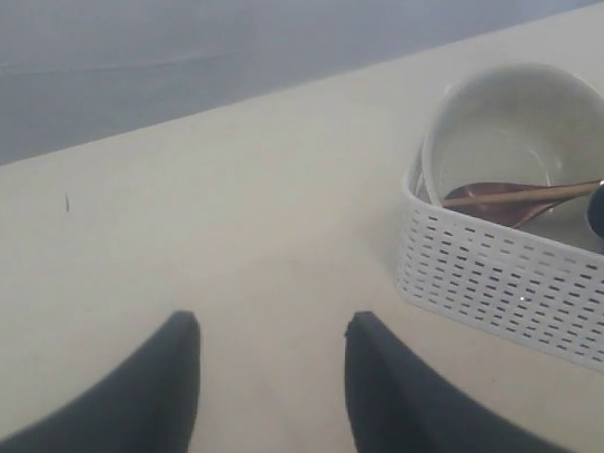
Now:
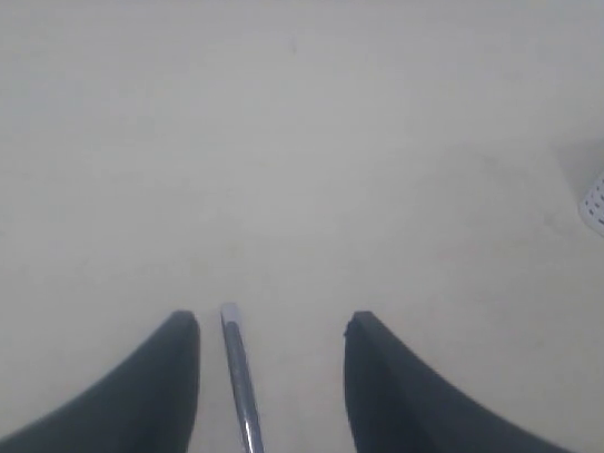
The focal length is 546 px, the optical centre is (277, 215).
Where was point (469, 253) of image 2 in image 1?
[295, 372]
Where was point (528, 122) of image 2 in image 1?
[331, 204]
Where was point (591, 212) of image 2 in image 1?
[405, 283]
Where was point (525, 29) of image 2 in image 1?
[312, 112]
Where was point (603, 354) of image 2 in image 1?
hidden
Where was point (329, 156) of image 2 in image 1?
[128, 308]
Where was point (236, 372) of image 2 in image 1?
out of view
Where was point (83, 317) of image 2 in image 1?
out of view
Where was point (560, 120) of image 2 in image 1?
[361, 193]
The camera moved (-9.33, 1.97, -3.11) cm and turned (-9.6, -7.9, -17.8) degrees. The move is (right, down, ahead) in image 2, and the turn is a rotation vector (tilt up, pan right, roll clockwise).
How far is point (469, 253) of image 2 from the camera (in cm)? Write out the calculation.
In image 1: (295, 372)
Lens distortion: small
Corrected for the turn = (295, 372) rotated by (9.6, 7.9, 17.8) degrees = (334, 288)
Parallax in x = 334 - 469 = -135 px
Pixels from centre = 334 - 277 = 57 px
Depth = (focal length · move right - pixels from centre · move ahead) / parallax = (546 · (-9.33) - 57 · (-3.11)) / (-135) = (-5094.18 - (-177.27)) / (-135) = -4916.91 / (-135) = 36.4 cm
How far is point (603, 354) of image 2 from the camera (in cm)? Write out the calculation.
In image 1: hidden, so can't triangulate
Depth by eye ≈ 33.1 cm
